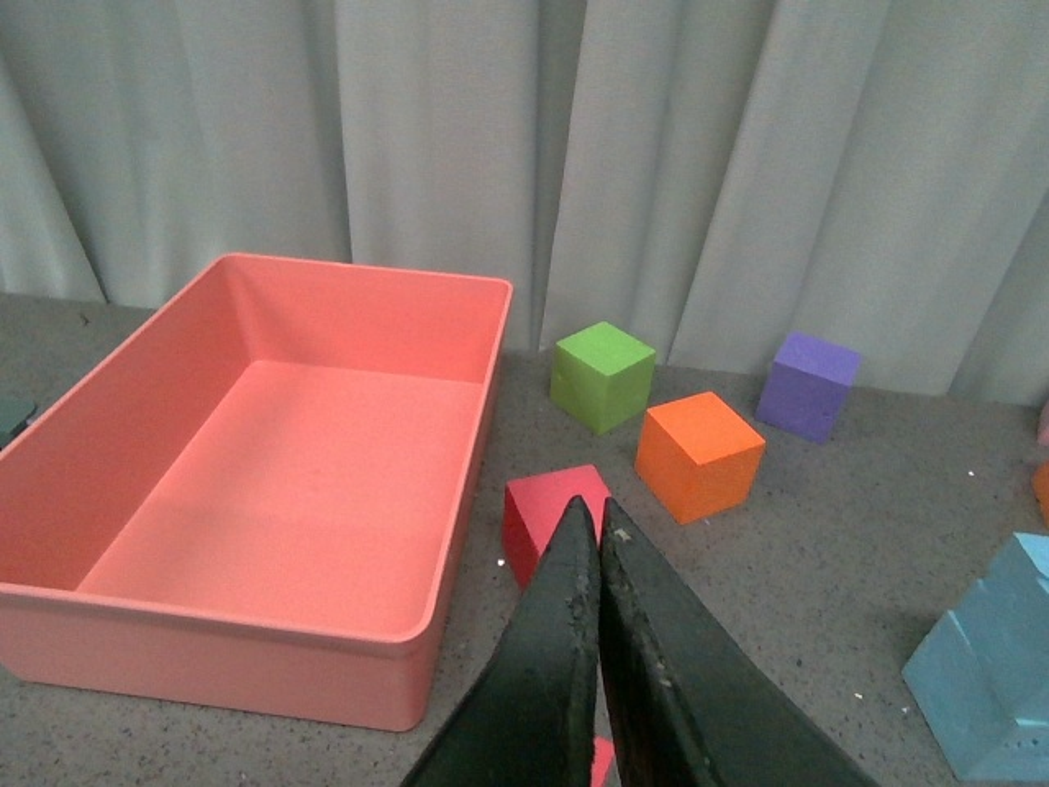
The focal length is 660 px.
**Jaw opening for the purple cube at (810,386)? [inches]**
2.5 in

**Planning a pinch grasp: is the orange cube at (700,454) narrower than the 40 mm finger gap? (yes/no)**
no

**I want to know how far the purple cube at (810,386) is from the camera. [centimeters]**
53.7 cm

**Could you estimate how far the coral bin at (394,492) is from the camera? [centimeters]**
47.7 cm

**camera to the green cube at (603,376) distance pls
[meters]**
0.519 m

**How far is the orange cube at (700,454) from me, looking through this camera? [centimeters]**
44.0 cm

